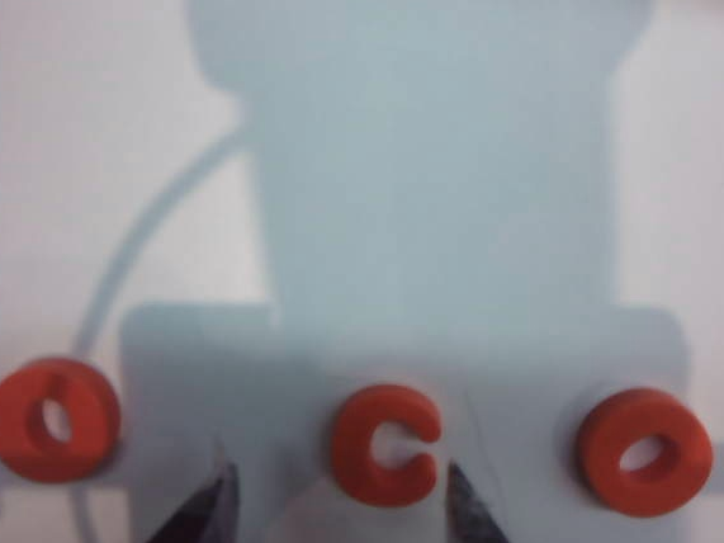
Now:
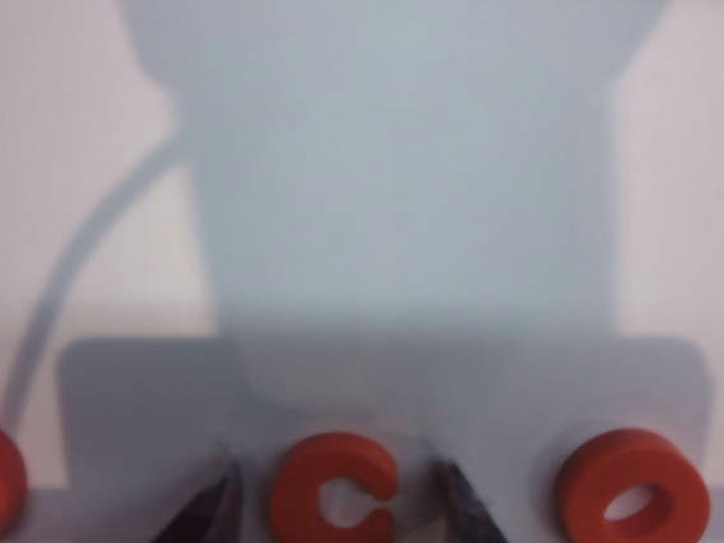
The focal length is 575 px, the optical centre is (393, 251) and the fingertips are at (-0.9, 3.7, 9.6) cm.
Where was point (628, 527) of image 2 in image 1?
[641, 473]
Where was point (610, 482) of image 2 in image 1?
[624, 435]
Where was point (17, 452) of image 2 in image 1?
[110, 390]
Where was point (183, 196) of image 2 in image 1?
[244, 177]
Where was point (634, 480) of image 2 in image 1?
[645, 432]
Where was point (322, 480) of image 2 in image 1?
[374, 425]
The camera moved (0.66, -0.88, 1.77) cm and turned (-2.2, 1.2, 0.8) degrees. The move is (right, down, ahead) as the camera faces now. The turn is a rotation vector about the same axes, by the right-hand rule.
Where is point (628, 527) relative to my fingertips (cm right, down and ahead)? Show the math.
Same point in image 1: (641, 473)
Lens distortion: small
Without the rotation = (641, 473) rotated by (2.2, -1.2, -0.8) degrees = (626, 443)
Disparity in y = 443 - 527 = -84 px
Pixels from centre = 443 - 251 = 192 px
Depth = (focal length · move down - pixels from centre · move ahead) / disparity = (575 · (-0.88) - 192 · 1.77) / (-84) = (-506 - 339.84) / (-84) = -845.84 / (-84) = 10.1 cm
Right of the camera = (x - centre x) · depth / focal length = (628 - 393) · 10.1 / 575 = 4.1 cm
Down from the camera = (y - centre y) · depth / focal length = (527 - 251) · 10.1 / 575 = 4.8 cm
From the fingertips = (right, down, depth) - fingertips = (4.1, 4.8, 10.1) - (-0.9, 3.7, 9.6) = (5.0, 1.1, 0.5) cm
Is that point where the fingertips would close? maybe
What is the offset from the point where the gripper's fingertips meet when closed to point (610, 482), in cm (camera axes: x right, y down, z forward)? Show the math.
Same point in image 1: (624, 435)
Lens distortion: small
Without the rotation = (624, 435) rotated by (2.2, -1.2, -0.8) degrees = (610, 406)
Disparity in y = 406 - 482 = -76 px
Pixels from centre = 406 - 251 = 155 px
Depth = (focal length · move down - pixels from centre · move ahead) / disparity = (575 · (-0.88) - 155 · 1.77) / (-76) = (-506 - 274.35) / (-76) = -780.35 / (-76) = 10.3 cm
Right of the camera = (x - centre x) · depth / focal length = (610 - 393) · 10.3 / 575 = 3.9 cm
Down from the camera = (y - centre y) · depth / focal length = (482 - 251) · 10.3 / 575 = 4.1 cm
From the fingertips = (right, down, depth) - fingertips = (3.9, 4.1, 10.3) - (-0.9, 3.7, 9.6) = (4.8, 0.4, 0.7) cm
Is that point where the fingertips would close? maybe
